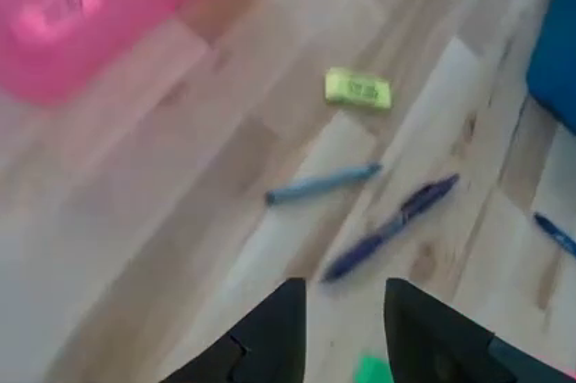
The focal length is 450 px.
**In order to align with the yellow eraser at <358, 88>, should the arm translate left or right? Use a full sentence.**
To line up with the yellow eraser at <358, 88>, the gripper must shift right.

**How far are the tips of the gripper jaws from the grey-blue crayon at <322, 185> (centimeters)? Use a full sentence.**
The Euclidean distance from the gripper fingertips to the grey-blue crayon at <322, 185> is 18 centimeters.

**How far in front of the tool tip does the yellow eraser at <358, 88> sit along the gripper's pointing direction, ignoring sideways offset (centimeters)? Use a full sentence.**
The approach-axis offset between the TCP and the yellow eraser at <358, 88> is 24 centimeters.

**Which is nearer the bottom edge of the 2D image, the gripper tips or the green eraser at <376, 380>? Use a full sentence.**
The green eraser at <376, 380> is closer to the bottom edge than the gripper tips.

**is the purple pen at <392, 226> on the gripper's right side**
Yep.

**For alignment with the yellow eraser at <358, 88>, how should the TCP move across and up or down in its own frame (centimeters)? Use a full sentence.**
The in-plane displacement from the gripper axis to the yellow eraser at <358, 88> amounts to 2 centimeters to the right and 4 centimeters up.

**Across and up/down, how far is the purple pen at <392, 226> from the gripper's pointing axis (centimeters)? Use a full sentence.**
Aligning the claw with the purple pen at <392, 226> in the end effector's frame takes 4 centimeters to the right and 5 centimeters down.

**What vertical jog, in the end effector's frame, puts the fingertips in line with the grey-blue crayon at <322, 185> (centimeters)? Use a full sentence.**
The up/down move of the end effector in its own frame that lines it up with the grey-blue crayon at <322, 185> is 2 centimeters down.

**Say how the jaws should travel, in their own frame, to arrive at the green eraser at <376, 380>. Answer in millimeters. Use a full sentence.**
Measured from the fingertips in the gripper's own frame, the green eraser at <376, 380> lies 28 millimeters to the right, 124 millimeters down and 123 millimeters forward.

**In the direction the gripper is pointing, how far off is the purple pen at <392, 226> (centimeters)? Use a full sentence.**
Ignoring sideways offset, the purple pen at <392, 226> is ahead of the fingertips along the tool axis by 18 centimeters.

